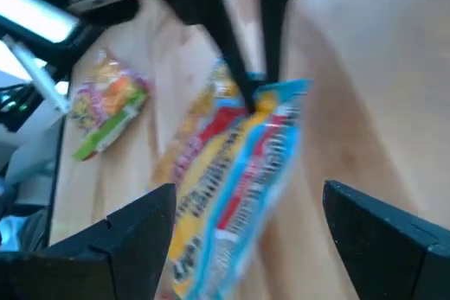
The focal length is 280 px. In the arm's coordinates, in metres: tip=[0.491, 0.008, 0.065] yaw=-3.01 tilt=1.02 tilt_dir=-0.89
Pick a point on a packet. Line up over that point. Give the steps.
Packet: pixel (230, 188)
Where the gripper would land: (320, 220)
Gap right in the image ≈ -0.023 m
Gap up in the image ≈ 0.010 m
Image right, in the arm's axes = (cos(yaw), sin(yaw)) = (cos(-3.01), sin(-3.01)) = (-0.991, -0.131)
Image up, in the arm's axes = (-sin(yaw), cos(yaw)) = (0.131, -0.991)
Move = gap right * image right + gap up * image up = -0.023 * (-0.991, -0.131) + 0.010 * (0.131, -0.991) = (0.024, -0.007) m
Goal = tip + move = (0.491, 0.008) + (0.024, -0.007) = (0.515, 0.001) m
Distance to move = sqrt(0.024^2 + (-0.007)^2) = 0.025 m
Lined up before the move (within 0.02 m)? 0.025 >= 0.02, so no
